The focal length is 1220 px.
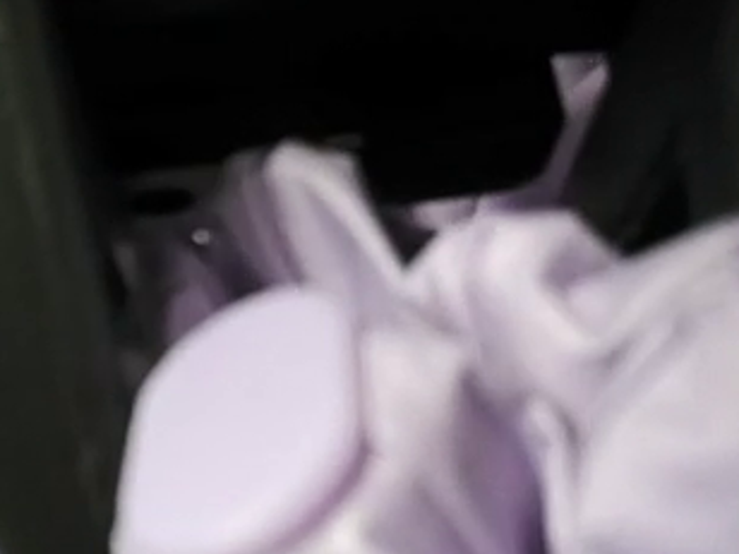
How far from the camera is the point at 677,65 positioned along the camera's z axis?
9.6 centimetres

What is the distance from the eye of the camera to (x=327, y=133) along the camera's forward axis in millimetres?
125

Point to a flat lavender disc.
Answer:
[238, 432]

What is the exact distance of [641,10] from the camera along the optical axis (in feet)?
0.345

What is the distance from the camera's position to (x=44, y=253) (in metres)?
0.081

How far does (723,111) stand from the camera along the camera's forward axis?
87 mm

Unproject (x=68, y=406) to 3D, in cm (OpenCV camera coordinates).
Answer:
(-2.1, 0.9, 8.3)

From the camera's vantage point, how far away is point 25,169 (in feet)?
0.262

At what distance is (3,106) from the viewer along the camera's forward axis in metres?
0.079

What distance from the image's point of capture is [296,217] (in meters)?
0.107
